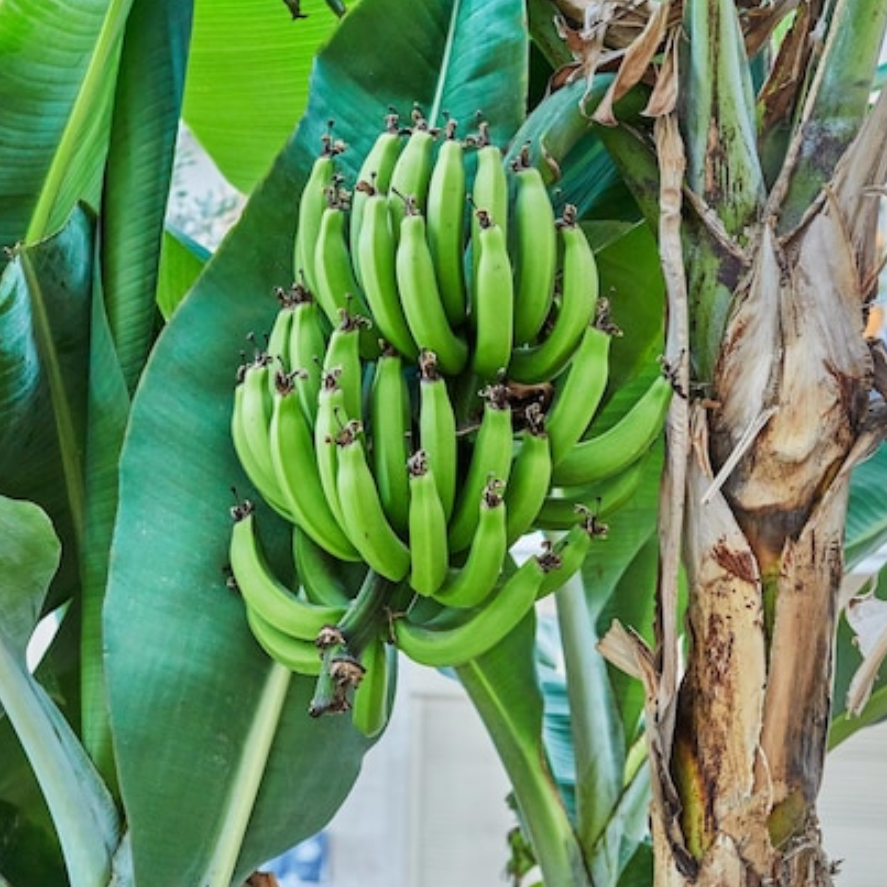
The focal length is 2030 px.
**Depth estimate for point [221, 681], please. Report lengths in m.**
about 1.86 m

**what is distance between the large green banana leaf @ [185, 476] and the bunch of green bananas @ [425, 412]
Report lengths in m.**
about 0.30 m

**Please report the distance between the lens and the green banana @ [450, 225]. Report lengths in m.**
about 1.67 m

